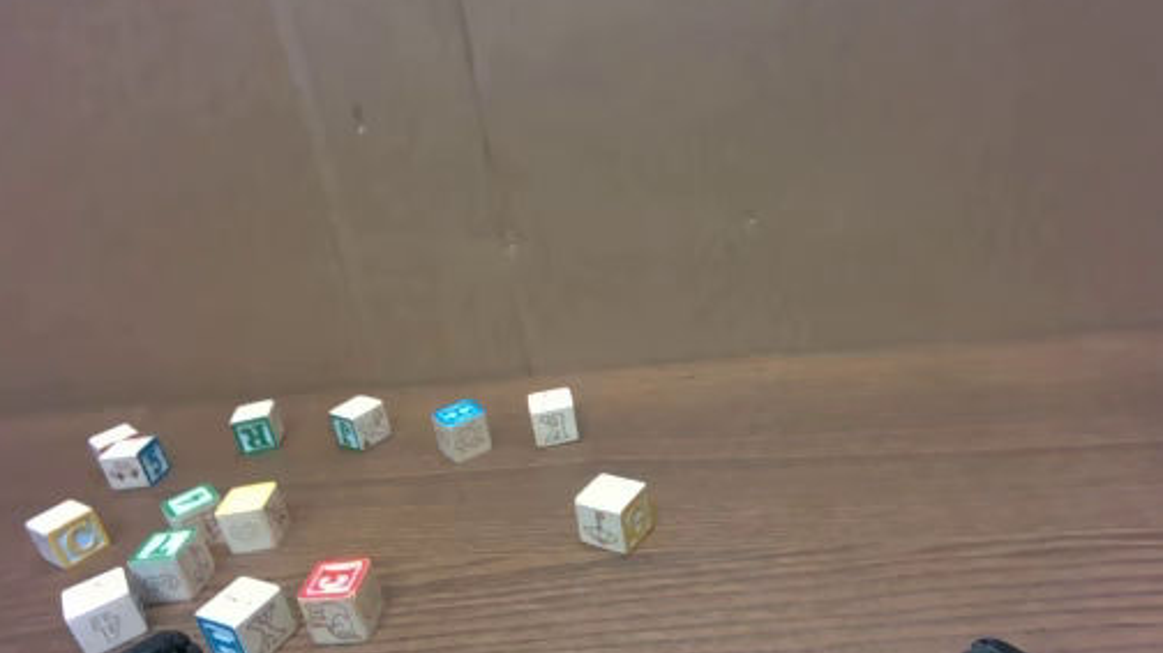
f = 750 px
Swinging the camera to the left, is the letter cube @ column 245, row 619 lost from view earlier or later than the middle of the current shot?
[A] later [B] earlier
[A] later
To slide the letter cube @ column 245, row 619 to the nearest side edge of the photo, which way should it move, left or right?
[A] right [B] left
[B] left
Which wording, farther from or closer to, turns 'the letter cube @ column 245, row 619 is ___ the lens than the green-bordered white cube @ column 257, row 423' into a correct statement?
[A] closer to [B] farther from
[A] closer to
